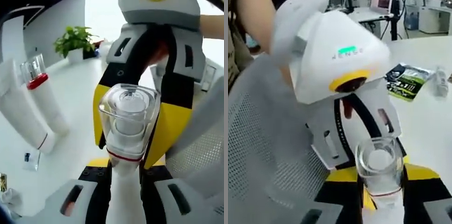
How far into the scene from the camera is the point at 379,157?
92mm

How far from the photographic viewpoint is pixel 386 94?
0.140m

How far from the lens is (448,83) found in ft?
1.010

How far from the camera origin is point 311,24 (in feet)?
0.260

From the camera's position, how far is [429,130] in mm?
228

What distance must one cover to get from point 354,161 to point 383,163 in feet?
0.166

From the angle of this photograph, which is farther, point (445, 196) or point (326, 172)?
point (326, 172)

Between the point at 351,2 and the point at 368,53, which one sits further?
the point at 351,2

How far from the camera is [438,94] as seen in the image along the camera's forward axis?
28.7 centimetres

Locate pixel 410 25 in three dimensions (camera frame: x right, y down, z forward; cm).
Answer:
(176.9, -236.9, 317.5)

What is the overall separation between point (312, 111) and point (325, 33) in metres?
0.075

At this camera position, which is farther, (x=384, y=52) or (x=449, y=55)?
(x=449, y=55)

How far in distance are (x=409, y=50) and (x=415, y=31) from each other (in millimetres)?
3621

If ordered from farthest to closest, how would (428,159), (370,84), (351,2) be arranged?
(351,2)
(428,159)
(370,84)

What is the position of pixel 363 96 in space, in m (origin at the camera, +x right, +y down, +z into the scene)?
(0.022, -0.015, 0.140)

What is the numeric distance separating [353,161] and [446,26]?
161.79 inches

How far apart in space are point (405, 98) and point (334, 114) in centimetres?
23.0

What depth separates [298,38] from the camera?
80mm

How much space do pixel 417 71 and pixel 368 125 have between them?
0.331 meters

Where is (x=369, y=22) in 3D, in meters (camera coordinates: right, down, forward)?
(0.111, -0.403, 0.574)

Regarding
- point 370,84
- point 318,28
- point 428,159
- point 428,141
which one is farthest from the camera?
point 428,141

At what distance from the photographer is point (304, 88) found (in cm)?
9.3

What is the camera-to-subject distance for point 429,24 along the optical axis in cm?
266.1
